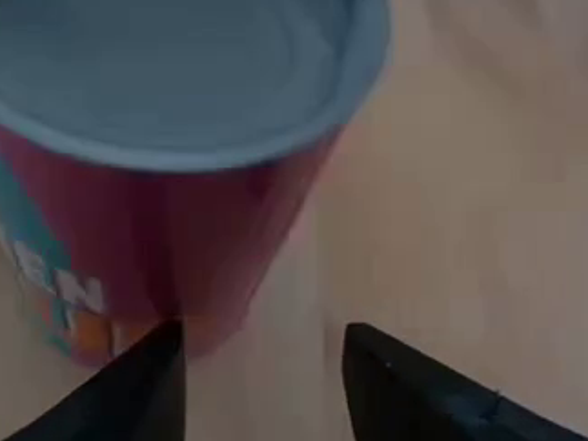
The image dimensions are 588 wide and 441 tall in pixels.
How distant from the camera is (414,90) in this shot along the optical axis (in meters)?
0.21

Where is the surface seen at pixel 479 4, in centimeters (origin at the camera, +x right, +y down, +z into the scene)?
(7.0, -8.2, 24.0)

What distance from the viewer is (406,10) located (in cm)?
22.8

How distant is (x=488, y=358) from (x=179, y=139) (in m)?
0.12

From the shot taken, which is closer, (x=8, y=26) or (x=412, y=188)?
(x=8, y=26)

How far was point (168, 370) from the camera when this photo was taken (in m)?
0.08

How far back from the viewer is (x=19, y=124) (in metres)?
0.07

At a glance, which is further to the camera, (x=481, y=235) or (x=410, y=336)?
(x=481, y=235)

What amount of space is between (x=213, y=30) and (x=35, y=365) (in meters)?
0.09

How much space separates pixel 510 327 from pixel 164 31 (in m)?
0.13

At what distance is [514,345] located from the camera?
0.17 metres

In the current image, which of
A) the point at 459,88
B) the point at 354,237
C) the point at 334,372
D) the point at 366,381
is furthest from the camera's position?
the point at 459,88

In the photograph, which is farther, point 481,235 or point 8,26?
point 481,235

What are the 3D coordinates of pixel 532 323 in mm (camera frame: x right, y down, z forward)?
(68, 30, 177)

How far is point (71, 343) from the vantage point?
123 mm

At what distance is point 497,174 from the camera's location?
0.20m

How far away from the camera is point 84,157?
0.07 m

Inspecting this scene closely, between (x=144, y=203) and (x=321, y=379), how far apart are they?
9.3 centimetres

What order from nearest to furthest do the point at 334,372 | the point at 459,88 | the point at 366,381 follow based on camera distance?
the point at 366,381, the point at 334,372, the point at 459,88

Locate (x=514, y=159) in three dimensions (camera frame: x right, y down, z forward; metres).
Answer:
(0.071, -0.020, 0.205)

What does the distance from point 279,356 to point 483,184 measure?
91 millimetres

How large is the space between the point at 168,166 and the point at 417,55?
0.554ft

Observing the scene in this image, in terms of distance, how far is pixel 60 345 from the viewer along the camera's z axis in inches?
5.10
